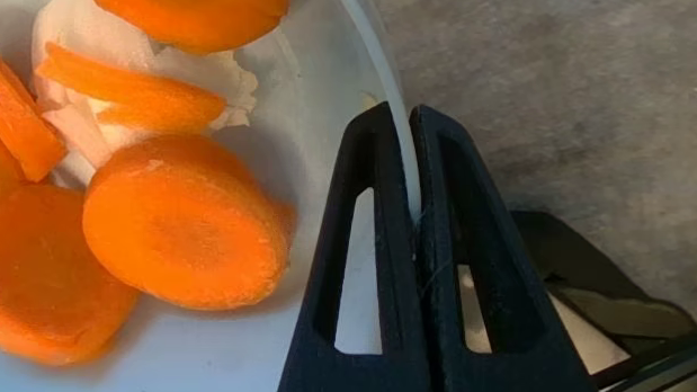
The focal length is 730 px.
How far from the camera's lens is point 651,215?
77.5cm

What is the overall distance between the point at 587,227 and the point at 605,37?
0.209m

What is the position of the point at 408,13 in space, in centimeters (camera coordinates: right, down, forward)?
(6.1, -18.3, 71.7)

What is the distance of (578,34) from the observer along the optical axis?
705mm

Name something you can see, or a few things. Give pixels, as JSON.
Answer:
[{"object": "scraps", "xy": [165, 72]}]

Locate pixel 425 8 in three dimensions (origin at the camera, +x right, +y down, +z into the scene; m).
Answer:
(0.079, -0.187, 0.714)

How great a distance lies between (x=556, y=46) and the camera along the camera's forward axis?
713 mm

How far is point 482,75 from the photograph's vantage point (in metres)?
0.736

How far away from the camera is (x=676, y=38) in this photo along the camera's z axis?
69.3 centimetres

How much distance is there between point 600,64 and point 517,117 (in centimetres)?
9.8

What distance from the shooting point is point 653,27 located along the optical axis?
692 mm

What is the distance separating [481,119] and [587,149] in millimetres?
114

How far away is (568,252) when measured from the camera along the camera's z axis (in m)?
0.700

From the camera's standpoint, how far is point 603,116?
0.736 meters
